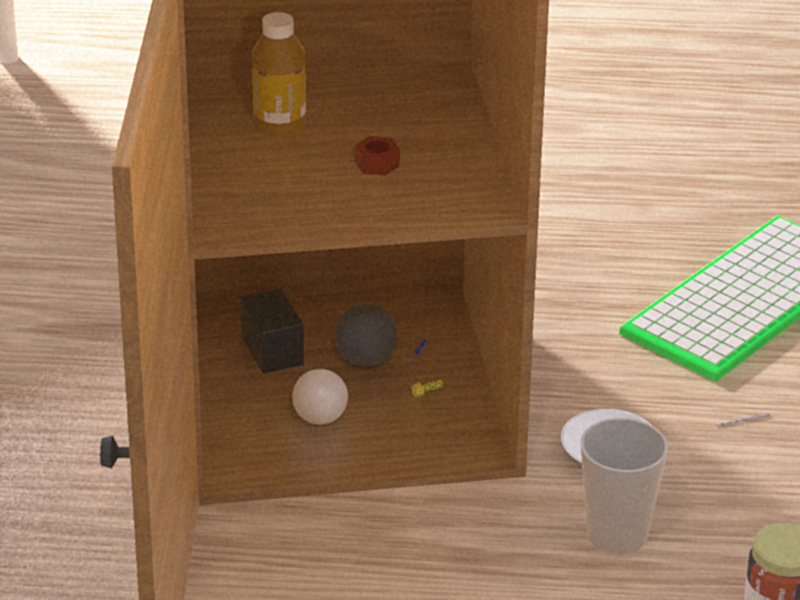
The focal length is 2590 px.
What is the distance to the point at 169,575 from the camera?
2.335 meters

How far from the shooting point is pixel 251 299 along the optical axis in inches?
109.08

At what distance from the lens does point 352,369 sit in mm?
2760

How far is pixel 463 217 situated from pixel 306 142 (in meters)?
0.203

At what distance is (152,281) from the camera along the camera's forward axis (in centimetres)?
214.1

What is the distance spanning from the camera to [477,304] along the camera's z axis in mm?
2786

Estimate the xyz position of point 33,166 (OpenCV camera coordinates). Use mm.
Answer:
(-439, -160, 3106)

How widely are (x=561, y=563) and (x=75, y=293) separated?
68.8 centimetres

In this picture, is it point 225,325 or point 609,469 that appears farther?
point 225,325

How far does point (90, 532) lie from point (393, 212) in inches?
17.31

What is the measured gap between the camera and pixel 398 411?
2701mm

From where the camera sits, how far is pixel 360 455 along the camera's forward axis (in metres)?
2.640

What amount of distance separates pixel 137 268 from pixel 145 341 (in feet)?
0.289

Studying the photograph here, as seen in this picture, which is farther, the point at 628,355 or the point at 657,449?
the point at 628,355

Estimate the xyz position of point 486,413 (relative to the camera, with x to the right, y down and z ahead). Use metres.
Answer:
(0.090, 0.118, 2.700)

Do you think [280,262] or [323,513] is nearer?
[323,513]

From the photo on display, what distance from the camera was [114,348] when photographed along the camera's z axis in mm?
2805
